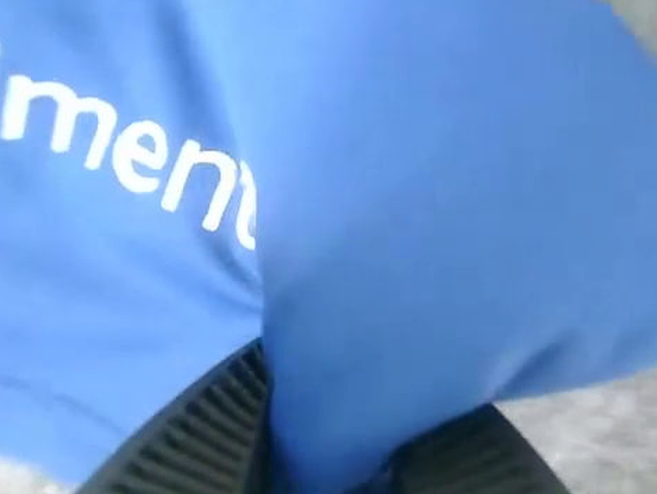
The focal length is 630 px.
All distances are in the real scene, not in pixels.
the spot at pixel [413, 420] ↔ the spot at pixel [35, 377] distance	0.100 m
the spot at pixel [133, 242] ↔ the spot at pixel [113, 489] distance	0.069 m
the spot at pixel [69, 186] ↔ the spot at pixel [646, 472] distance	0.166 m
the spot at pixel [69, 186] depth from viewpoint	0.144 m
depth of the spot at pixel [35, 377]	0.160 m
